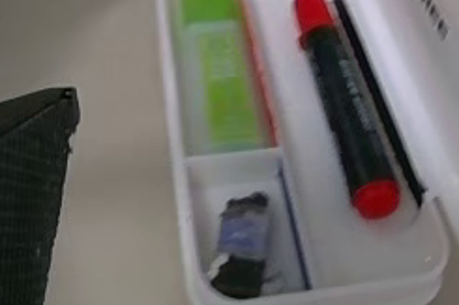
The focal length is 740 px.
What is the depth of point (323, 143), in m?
0.30
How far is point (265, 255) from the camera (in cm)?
24.8
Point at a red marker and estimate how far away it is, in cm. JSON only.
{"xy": [347, 107], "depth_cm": 28.7}
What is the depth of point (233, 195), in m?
0.28
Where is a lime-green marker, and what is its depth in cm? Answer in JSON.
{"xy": [222, 113], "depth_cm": 28.9}
